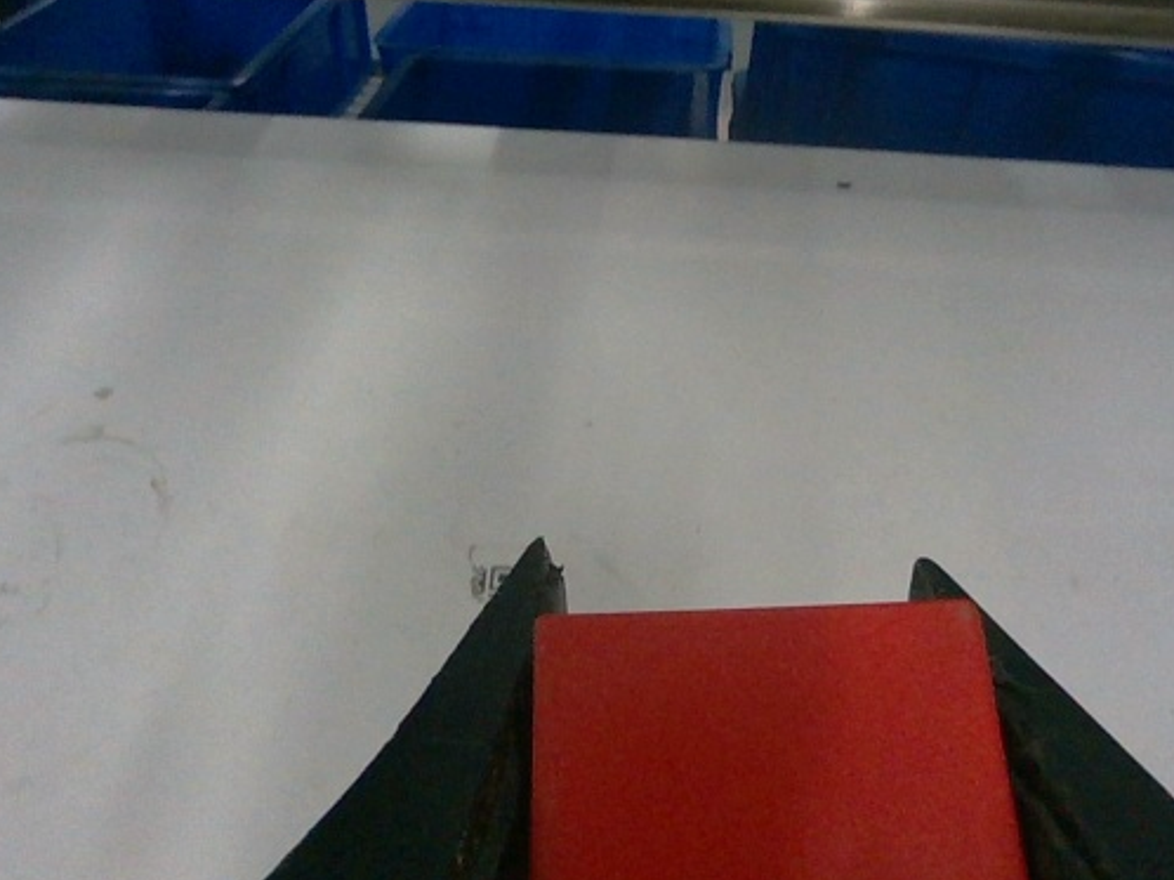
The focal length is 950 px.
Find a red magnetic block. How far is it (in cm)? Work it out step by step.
Position in the image: (753, 760)
Edge pixels: (533, 757), (1003, 757)
Apparent size = 1003 - 533 = 470 px
True size ~ 3.6 cm
Depth = focal length * true size / apparent size = 950 * 3.6 / 470 = 7.3 cm
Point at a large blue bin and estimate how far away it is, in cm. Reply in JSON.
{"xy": [821, 86], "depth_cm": 67.0}
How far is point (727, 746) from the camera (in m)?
0.069
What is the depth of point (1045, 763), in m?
0.070
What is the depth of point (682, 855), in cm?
6.5
